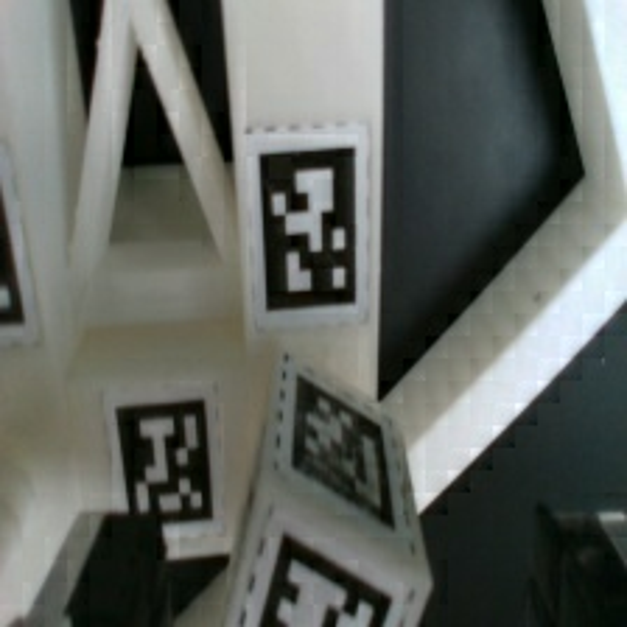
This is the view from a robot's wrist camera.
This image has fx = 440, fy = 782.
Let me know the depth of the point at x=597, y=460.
237 mm
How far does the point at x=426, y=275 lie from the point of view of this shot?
204 mm
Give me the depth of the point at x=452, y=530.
239 mm
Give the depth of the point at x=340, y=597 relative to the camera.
77 mm
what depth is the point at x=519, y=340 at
185 mm
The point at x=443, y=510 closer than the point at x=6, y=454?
No
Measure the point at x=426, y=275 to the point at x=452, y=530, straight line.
87 mm
